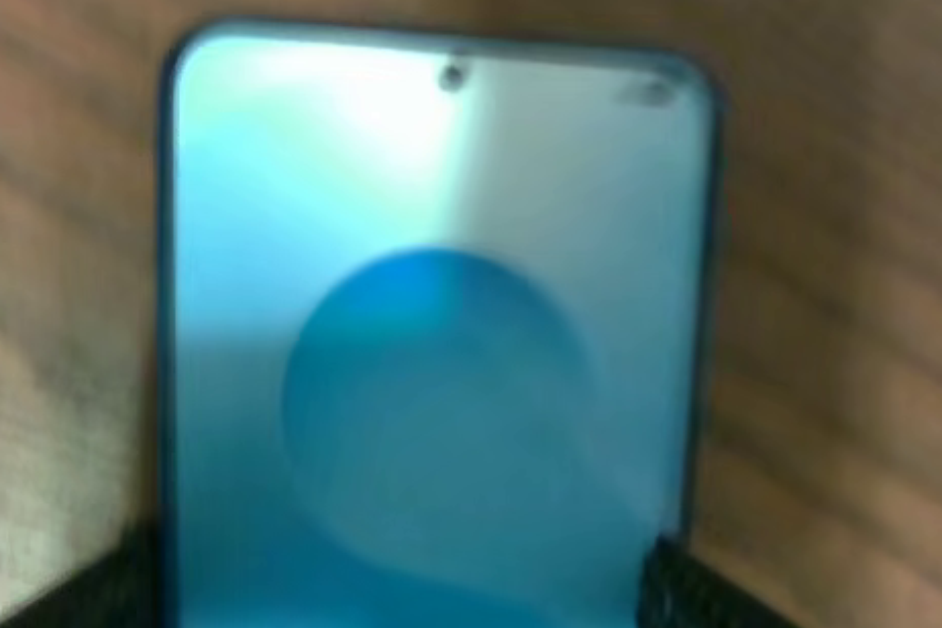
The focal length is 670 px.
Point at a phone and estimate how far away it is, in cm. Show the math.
Position in the image: (435, 192)
Edge pixels: (161, 365), (696, 388)
Size in pixels = sqrt((696 - 161)^2 + (388 - 365)^2) = 535 px
Physical size ≈ 7.2 cm
Distance = focal length * physical size / size in pixels = 670 * 7.2 / 535 = 9.0 cm
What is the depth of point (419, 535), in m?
0.089
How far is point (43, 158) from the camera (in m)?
0.086
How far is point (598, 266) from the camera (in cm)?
8.6
